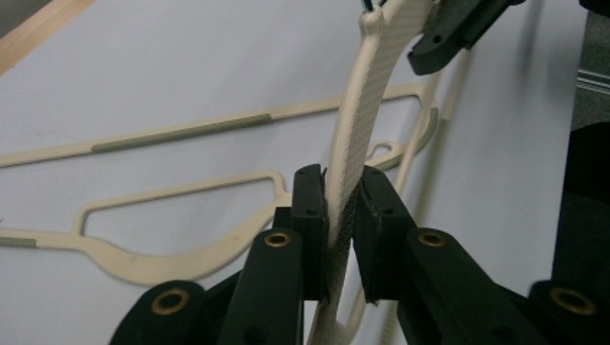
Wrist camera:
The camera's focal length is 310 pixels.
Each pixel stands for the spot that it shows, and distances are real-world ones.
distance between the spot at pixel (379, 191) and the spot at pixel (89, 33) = 38.4cm
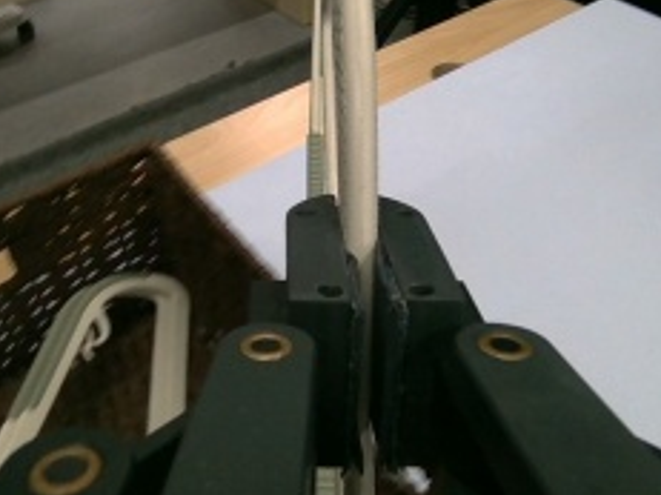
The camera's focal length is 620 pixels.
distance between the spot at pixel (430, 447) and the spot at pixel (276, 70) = 171.5cm
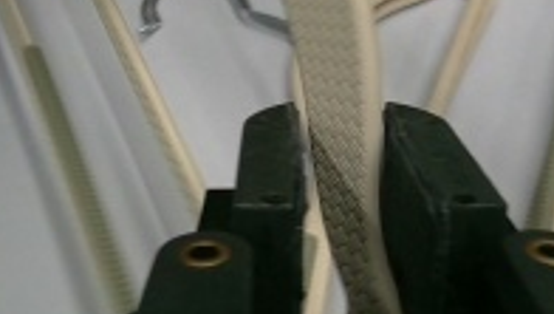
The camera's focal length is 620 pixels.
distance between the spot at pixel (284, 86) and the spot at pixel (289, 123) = 16.9cm
